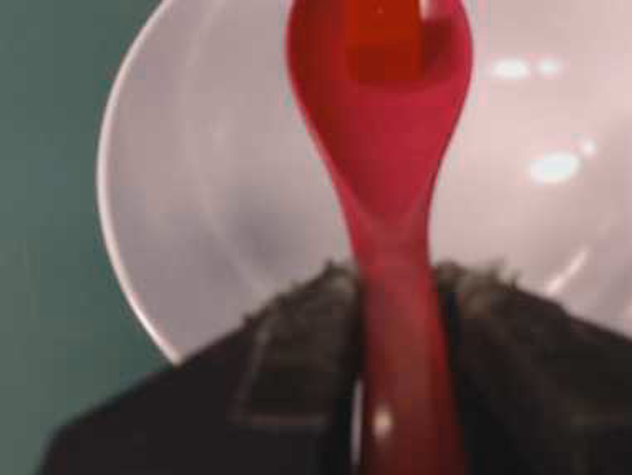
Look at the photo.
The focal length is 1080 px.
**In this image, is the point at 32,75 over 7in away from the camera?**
Yes.

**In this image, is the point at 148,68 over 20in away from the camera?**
No.

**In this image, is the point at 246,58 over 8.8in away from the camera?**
Yes.

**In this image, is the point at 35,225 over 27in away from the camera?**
No.

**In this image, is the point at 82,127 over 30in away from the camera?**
No.

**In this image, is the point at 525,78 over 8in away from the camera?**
Yes.

